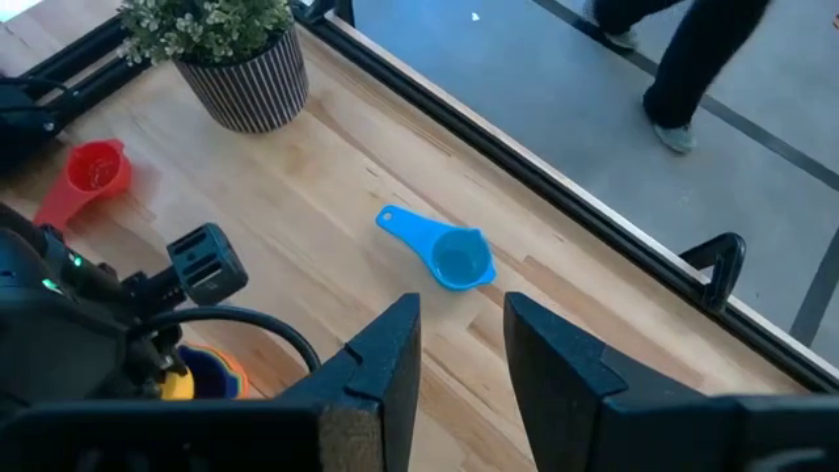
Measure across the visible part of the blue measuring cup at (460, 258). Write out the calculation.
Physical size ≈ 10.8 cm
Edge pixels: (413, 213), (486, 283)
Size in the image = √((486 - 413)² + (283 - 213)²) = 101 px
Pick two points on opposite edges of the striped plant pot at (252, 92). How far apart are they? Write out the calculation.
Physical size ≈ 11.8 cm
Edge pixels: (201, 102), (304, 72)
Size in the image = √((304 - 201)² + (102 - 72)²) = 107 px
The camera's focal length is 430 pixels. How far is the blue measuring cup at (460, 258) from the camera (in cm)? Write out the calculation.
Distance = focal length · physical size / size in the image = 430 · 10.8 / 101 = 46.0 cm
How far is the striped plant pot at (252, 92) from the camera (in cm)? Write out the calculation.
Distance = focal length · physical size / size in the image = 430 · 11.8 / 107 = 47.4 cm
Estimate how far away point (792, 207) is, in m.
1.539
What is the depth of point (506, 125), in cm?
159.5
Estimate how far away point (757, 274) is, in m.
1.430
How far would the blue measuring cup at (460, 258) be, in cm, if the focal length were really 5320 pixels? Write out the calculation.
Distance = focal length · physical size / size in the image = 5320 · 10.8 / 101 = 568.9 cm
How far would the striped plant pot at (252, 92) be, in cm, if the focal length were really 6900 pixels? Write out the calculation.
Distance = focal length · physical size / size in the image = 6900 · 11.8 / 107 = 760.9 cm
